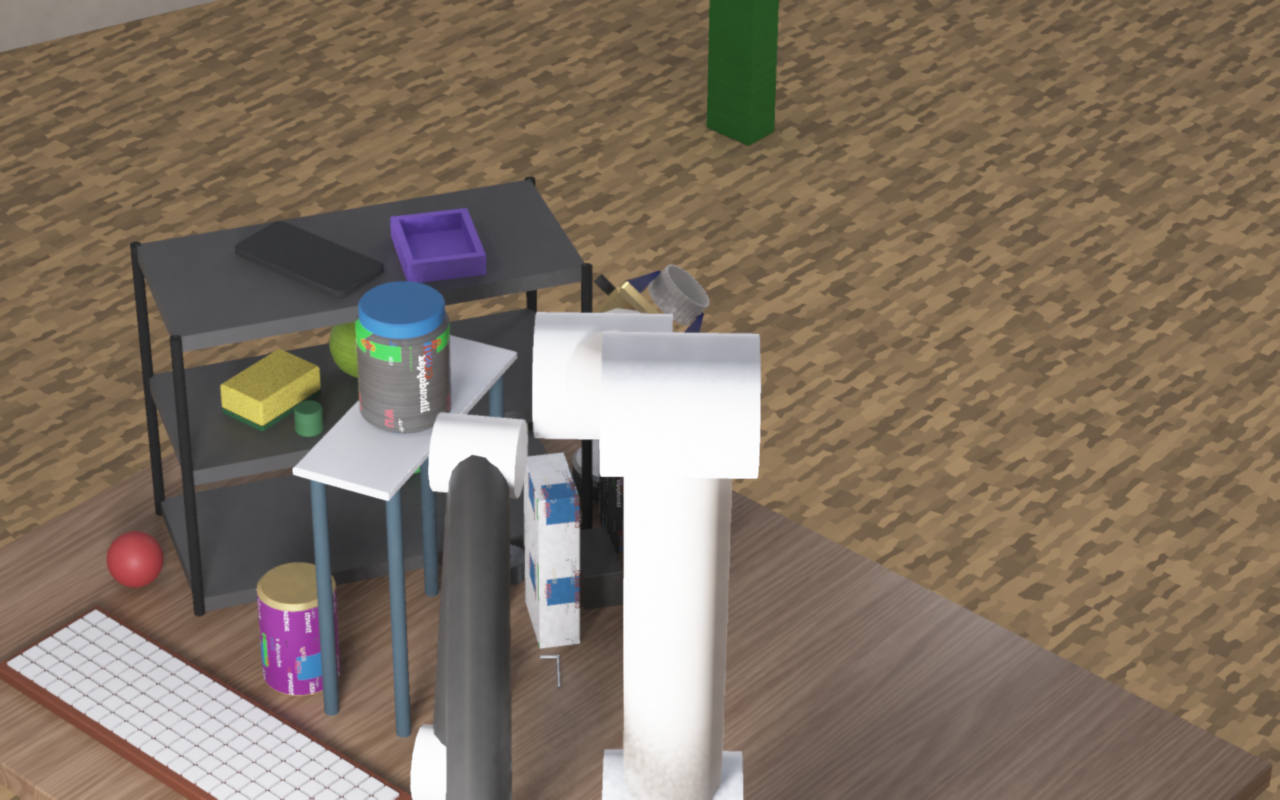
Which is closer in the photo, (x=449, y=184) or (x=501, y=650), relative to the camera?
(x=501, y=650)

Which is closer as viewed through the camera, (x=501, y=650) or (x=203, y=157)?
(x=501, y=650)

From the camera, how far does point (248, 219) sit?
511.8cm

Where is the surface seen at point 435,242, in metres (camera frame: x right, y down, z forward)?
(-0.200, -0.154, 3.050)

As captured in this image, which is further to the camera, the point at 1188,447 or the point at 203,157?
the point at 203,157

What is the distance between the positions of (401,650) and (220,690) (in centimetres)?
20.3

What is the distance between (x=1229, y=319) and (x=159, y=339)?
1663 mm

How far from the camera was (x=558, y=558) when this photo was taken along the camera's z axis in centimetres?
298.6

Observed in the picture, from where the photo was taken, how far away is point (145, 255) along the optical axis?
3.031m

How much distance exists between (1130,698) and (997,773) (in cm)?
17.7

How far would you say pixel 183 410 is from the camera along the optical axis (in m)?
2.946

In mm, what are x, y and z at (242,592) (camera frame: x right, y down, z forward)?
(-393, 190, 3089)

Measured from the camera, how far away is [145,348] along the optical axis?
3.108 m

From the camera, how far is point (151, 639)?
3.026 m

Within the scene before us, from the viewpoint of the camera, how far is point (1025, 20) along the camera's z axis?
18.846 ft

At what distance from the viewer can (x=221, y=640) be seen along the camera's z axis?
304.9 cm

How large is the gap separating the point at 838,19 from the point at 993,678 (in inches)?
114.14
